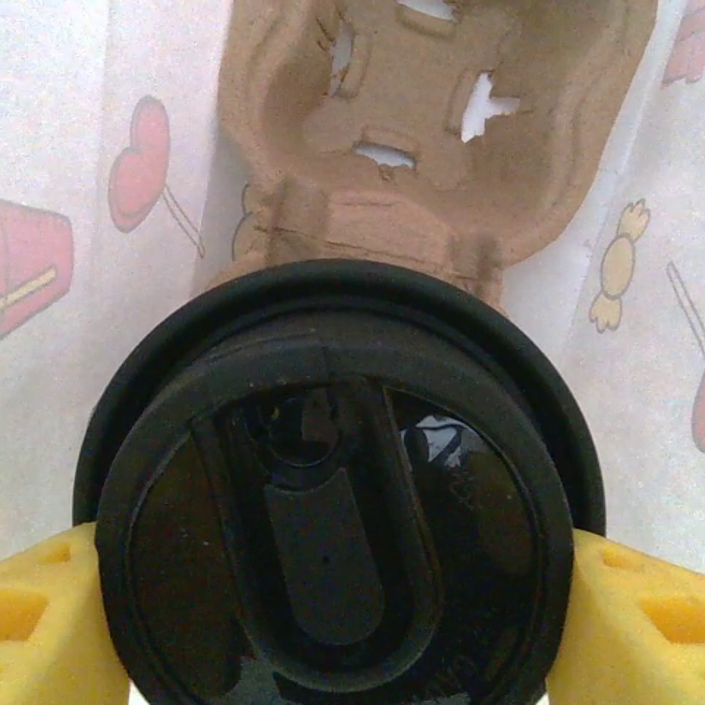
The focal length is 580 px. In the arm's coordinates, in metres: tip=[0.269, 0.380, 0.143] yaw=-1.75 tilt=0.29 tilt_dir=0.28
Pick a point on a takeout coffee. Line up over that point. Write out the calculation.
Takeout coffee: pixel (332, 500)
Where the gripper would land: (347, 563)
Error right in the image: about -0.001 m
Error up in the image: about 0.017 m
Image right, in the arm's axes = (cos(yaw), sin(yaw)) = (cos(-1.75), sin(-1.75)) = (-0.178, -0.984)
Image up, in the arm's axes = (-sin(yaw), cos(yaw)) = (0.984, -0.178)
Move = error right * image right + error up * image up = -0.001 * (-0.178, -0.984) + 0.017 * (0.984, -0.178) = (0.017, -0.002) m
Target = tip + move = (0.269, 0.380) + (0.017, -0.002) = (0.286, 0.378) m
Length of the move = sqrt(0.017^2 + (-0.002)^2) = 0.017 m
Lined up already (within 0.02 m)? 0.017 < 0.02, so yes
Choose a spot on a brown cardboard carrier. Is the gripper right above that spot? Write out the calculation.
Brown cardboard carrier: pixel (436, 132)
Where the gripper would land: (347, 563)
Error right in the image: about 0.015 m
Error up in the image: about 0.086 m
Image right, in the arm's axes = (cos(yaw), sin(yaw)) = (cos(-1.75), sin(-1.75)) = (-0.178, -0.984)
Image up, in the arm's axes = (-sin(yaw), cos(yaw)) = (0.984, -0.178)
Move = error right * image right + error up * image up = 0.015 * (-0.178, -0.984) + 0.086 * (0.984, -0.178) = (0.082, -0.030) m
Target = tip + move = (0.269, 0.380) + (0.082, -0.030) = (0.351, 0.350) m
Length of the move = sqrt(0.082^2 + (-0.030)^2) = 0.087 m
Lined up (within 0.02 m)? 0.087 >= 0.02, so no
